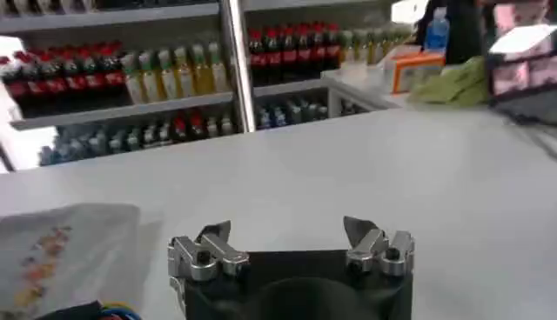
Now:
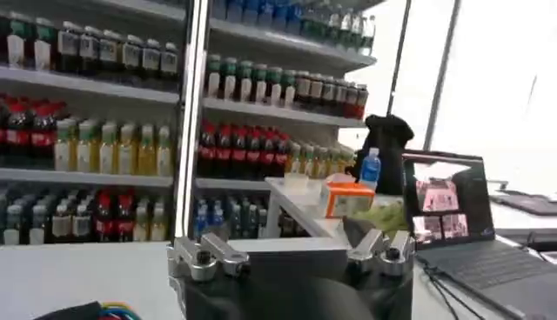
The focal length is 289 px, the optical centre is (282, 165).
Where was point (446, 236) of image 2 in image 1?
[534, 83]
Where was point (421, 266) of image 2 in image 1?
[504, 116]
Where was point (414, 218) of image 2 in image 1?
[494, 70]
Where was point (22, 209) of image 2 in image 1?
[119, 142]
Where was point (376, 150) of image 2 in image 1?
[443, 10]
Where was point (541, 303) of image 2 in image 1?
out of view
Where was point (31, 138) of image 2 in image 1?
[106, 79]
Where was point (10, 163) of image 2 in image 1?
[99, 105]
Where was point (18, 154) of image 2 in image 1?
[101, 95]
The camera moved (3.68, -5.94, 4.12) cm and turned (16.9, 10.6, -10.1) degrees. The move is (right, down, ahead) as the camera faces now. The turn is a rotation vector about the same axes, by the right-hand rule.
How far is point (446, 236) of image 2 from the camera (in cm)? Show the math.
Same point in image 1: (534, 83)
Lens distortion: small
With the camera's turn undone = (534, 83) rotated by (-16.9, -10.6, 10.1) degrees = (451, 209)
Parallax in y = 209 − 236 = -27 px
Pixels from centre = 209 − 165 = 44 px
Depth = (focal length × move down − pixels from centre × move ahead) ÷ parallax = (289 × (-5.94) − 44 × 4.12) ÷ (-27) = (-1716.66 − 181.28) ÷ (-27) = -1897.94 ÷ (-27) = 70.3 cm
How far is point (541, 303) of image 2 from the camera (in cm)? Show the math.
Same point in image 1: out of view, so can't triangulate
Depth ≈ 50.3 cm
